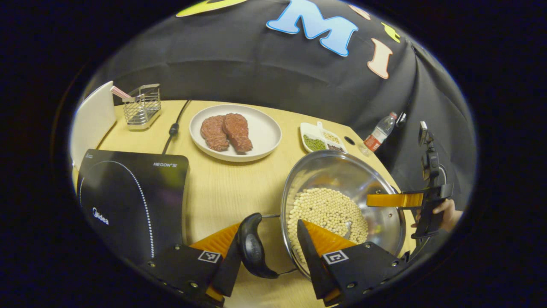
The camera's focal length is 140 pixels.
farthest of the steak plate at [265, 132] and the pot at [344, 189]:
the steak plate
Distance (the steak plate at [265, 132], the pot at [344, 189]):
24 centimeters
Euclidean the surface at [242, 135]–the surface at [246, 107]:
13 centimeters
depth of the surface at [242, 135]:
28 centimeters
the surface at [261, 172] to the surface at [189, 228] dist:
16 centimeters
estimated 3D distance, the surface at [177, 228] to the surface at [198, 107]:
39 centimeters
